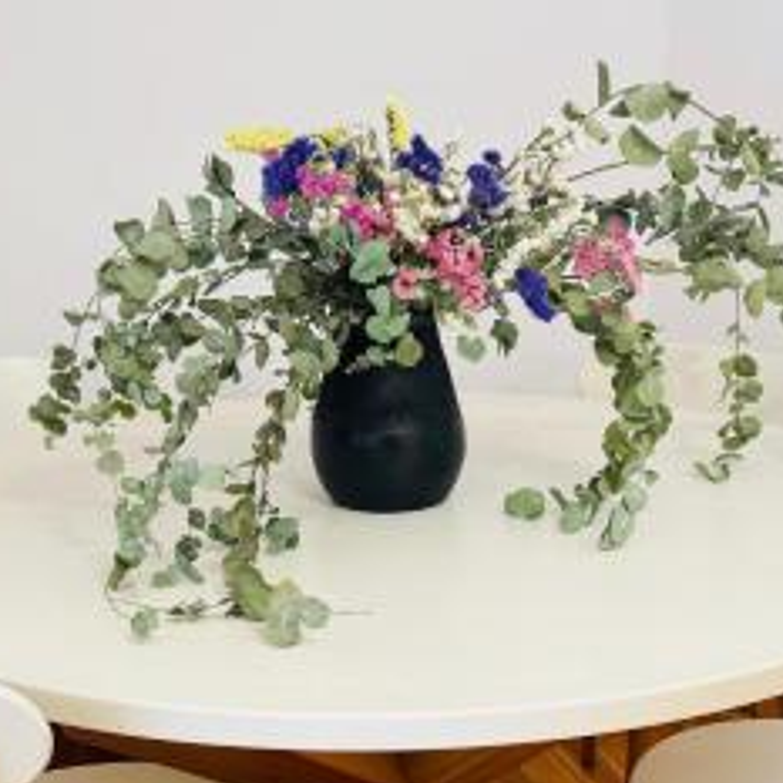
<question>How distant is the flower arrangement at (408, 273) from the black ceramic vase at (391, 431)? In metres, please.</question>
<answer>~0.21 meters</answer>
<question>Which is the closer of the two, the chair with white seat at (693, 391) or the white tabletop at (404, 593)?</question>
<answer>The white tabletop is closer to the camera.</answer>
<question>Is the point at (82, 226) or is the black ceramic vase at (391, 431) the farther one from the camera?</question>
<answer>The point at (82, 226) sits farther back.</answer>
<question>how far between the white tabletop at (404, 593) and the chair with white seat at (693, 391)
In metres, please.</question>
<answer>They're about 1.04 meters apart.</answer>
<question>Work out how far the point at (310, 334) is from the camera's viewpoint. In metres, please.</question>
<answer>That's 1.69 meters.</answer>
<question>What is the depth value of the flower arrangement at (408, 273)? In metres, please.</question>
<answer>It's about 1.67 meters away.</answer>
